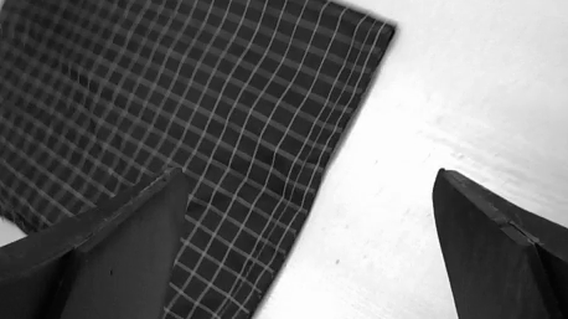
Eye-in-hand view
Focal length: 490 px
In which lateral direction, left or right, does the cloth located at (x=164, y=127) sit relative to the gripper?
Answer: left
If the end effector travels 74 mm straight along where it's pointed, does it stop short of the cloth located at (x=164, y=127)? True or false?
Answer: True.
